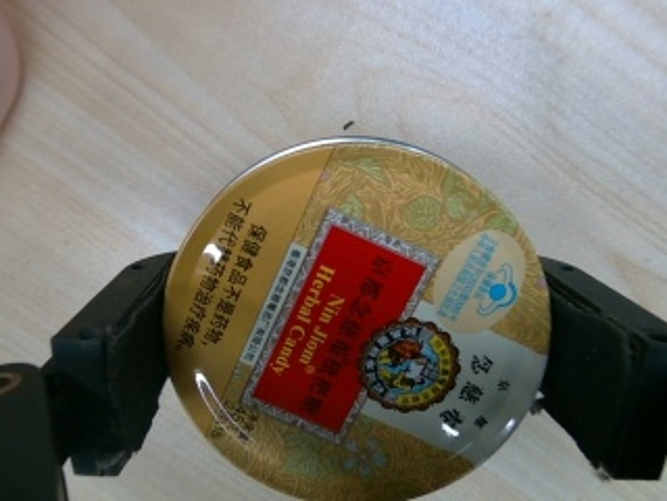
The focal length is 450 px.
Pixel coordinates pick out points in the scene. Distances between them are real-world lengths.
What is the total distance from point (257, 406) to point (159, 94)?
85 millimetres

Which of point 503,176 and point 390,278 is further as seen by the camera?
point 503,176

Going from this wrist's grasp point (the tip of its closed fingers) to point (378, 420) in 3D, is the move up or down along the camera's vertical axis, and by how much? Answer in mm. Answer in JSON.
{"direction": "down", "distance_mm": 21}

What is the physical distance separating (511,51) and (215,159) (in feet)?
0.261

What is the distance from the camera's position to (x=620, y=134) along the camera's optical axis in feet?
0.390

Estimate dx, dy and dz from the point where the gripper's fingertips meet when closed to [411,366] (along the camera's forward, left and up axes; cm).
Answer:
(-4.1, -1.1, -1.2)

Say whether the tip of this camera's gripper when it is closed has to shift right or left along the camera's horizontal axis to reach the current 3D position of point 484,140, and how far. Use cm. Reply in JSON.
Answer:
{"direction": "right", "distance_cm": 3.7}

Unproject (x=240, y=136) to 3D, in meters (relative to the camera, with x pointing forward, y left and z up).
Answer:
(0.117, 0.024, 0.030)

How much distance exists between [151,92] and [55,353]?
0.079 meters

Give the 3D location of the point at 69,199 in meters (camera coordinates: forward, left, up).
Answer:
(0.120, 0.073, 0.014)

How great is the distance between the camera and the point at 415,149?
6.8 cm

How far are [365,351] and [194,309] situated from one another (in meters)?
0.028

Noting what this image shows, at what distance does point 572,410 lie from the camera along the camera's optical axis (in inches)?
2.95

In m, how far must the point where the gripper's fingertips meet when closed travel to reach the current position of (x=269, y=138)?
0.040

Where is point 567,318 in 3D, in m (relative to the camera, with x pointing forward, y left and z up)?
(0.075, -0.037, -0.011)

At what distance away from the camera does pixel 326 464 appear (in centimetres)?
7.4

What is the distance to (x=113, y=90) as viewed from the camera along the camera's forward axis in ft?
0.376

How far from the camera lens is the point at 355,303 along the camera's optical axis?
0.069m

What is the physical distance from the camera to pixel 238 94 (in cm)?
11.5

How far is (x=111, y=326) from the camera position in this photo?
0.063 meters

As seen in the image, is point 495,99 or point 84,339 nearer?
point 84,339

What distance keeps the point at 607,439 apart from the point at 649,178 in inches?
3.21

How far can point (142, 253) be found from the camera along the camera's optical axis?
12.3 cm

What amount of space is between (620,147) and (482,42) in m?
0.044

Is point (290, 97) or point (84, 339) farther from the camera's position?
point (290, 97)
